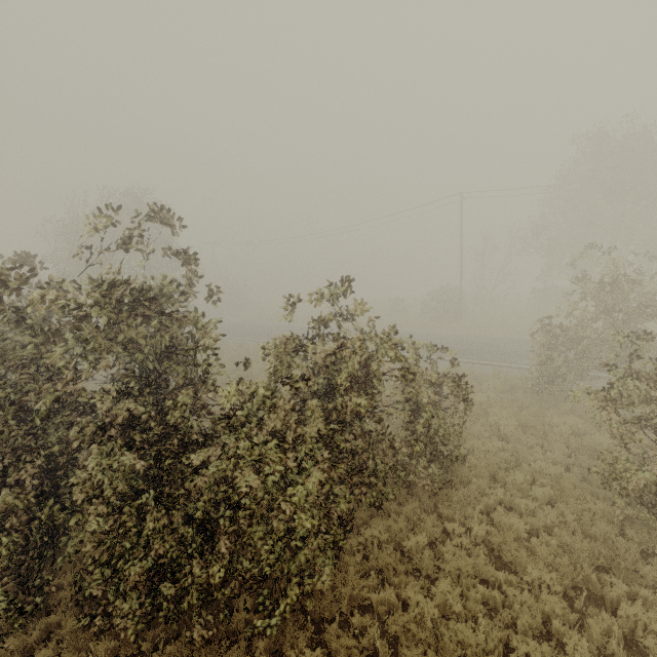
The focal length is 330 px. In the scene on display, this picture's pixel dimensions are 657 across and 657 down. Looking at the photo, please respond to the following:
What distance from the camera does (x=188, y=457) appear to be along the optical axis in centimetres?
573

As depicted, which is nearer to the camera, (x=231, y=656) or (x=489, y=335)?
(x=231, y=656)

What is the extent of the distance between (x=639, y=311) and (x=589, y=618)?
34.1ft

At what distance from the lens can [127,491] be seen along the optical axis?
18.0ft

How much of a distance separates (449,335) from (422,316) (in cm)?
975

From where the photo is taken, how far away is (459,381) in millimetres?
8422

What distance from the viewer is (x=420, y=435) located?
27.7 feet

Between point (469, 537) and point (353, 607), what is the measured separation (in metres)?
3.13

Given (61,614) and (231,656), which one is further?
(61,614)

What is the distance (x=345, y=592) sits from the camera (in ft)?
20.4

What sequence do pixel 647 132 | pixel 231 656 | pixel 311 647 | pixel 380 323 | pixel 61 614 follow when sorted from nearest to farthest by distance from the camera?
1. pixel 231 656
2. pixel 311 647
3. pixel 61 614
4. pixel 647 132
5. pixel 380 323

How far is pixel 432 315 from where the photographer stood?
107 ft

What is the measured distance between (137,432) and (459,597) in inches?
260

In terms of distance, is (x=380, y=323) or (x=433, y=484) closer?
(x=433, y=484)

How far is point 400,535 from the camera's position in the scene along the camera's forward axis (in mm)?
7297

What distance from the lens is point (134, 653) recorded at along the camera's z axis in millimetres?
5391

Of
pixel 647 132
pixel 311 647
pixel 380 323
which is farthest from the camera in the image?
pixel 380 323

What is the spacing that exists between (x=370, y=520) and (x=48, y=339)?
7.99m

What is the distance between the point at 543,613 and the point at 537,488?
123 inches

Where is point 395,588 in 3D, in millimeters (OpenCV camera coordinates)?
(1268, 4908, 6195)

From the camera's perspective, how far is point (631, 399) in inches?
254
